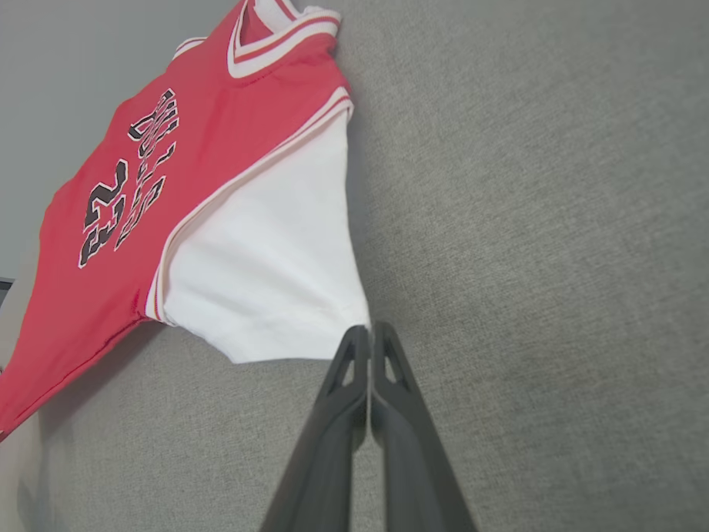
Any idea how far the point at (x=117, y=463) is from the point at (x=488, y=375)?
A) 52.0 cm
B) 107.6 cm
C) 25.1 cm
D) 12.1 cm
C
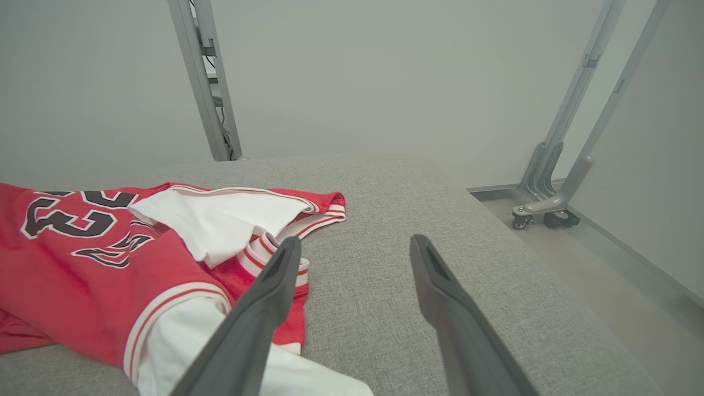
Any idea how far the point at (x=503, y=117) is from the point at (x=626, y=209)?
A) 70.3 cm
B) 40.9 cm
B
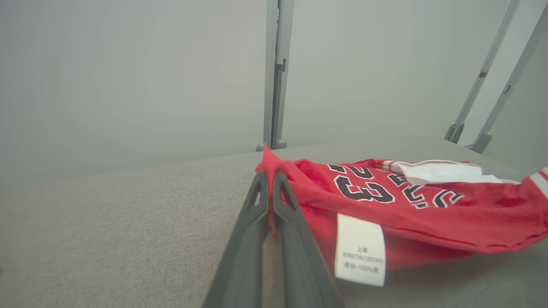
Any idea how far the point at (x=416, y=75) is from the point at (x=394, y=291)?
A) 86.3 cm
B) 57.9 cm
A
